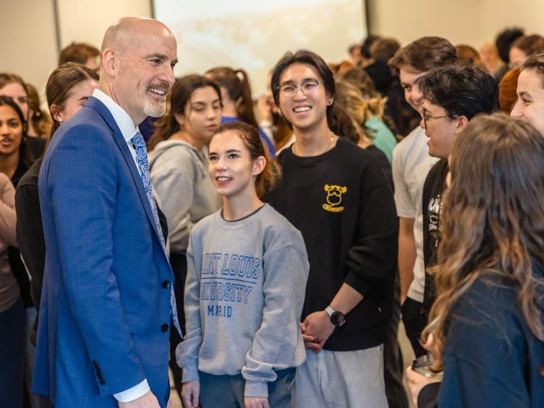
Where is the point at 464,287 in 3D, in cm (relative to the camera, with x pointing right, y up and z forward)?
(36, -16, 137)

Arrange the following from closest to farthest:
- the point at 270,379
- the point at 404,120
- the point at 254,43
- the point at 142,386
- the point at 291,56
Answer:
the point at 142,386, the point at 270,379, the point at 291,56, the point at 404,120, the point at 254,43

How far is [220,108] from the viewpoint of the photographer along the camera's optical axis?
343cm

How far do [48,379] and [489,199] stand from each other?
1.24 m

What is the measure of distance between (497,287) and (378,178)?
135 cm

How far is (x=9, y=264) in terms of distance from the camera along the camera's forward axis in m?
3.08

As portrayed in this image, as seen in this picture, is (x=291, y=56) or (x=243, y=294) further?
(x=291, y=56)

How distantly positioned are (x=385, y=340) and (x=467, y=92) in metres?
1.45

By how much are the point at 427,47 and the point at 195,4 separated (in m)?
6.42

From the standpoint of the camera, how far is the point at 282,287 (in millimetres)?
2400

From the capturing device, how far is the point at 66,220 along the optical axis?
1.72 metres

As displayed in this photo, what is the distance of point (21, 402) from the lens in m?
3.07

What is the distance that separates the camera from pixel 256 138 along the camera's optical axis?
266cm

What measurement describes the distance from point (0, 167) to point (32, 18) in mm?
5856

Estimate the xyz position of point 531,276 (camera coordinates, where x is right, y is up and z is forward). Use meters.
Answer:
(0.49, -0.14, 1.36)

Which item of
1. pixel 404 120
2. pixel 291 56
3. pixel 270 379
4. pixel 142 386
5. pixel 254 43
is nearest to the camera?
pixel 142 386

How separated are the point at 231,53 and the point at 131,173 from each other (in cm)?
736

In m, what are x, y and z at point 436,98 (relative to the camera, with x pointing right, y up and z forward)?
(0.54, 0.35, 2.39)

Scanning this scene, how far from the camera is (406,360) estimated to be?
4.46 m

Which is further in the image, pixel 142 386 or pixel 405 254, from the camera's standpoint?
pixel 405 254

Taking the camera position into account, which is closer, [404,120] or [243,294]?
[243,294]

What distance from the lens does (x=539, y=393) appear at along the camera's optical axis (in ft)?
4.49

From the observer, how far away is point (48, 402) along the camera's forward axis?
2260mm
